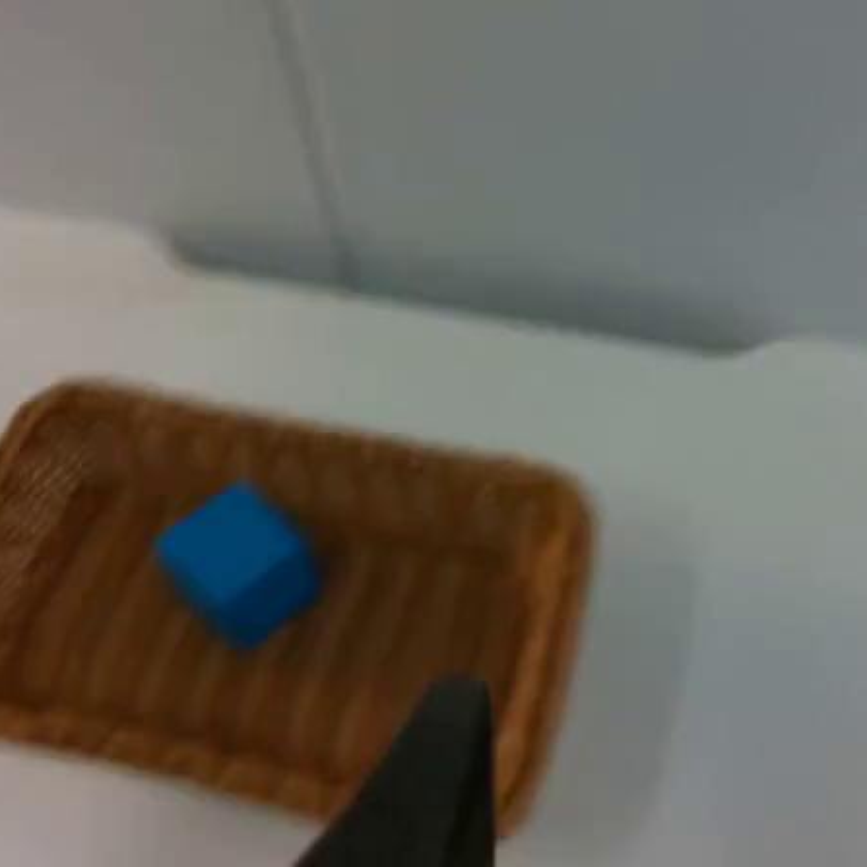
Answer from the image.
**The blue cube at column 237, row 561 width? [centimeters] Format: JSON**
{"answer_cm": 6.1}

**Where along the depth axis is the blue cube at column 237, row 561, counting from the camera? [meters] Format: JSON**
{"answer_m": 0.541}

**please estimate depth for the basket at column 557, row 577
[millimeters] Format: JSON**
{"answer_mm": 538}

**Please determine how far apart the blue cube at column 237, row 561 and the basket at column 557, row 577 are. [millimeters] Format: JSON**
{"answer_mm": 146}

